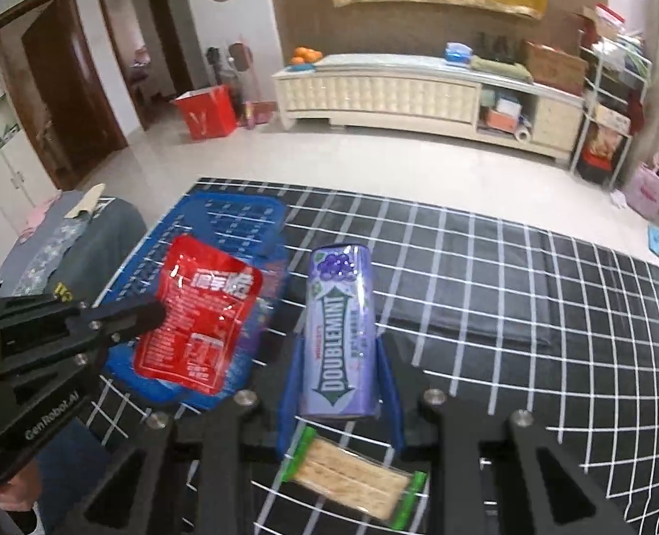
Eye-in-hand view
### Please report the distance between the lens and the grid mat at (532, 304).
Roughly 346mm.

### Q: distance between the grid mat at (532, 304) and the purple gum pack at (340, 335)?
Roughly 366mm.

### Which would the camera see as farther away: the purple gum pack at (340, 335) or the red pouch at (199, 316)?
The red pouch.

